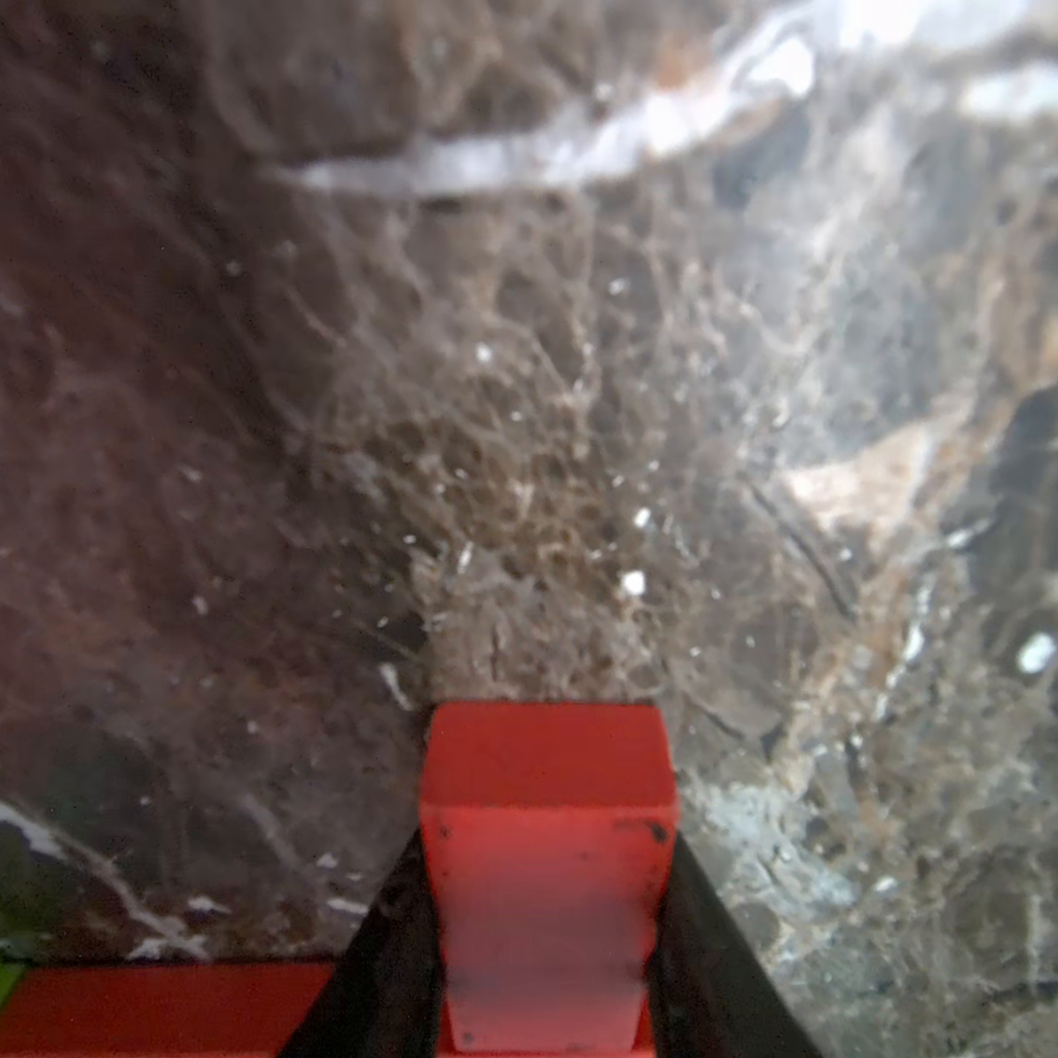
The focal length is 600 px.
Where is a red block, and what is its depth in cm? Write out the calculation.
Location: (550, 785)
Edges: (431, 879), (665, 879)
Size in pixels = 665 − 431 = 234 px
True size ≈ 3.0 cm
Depth = focal length × true size / size in pixels = 600 × 3.0 / 234 = 7.7 cm
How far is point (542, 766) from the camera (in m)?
0.072
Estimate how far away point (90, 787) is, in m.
0.089
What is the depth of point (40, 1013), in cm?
10.7
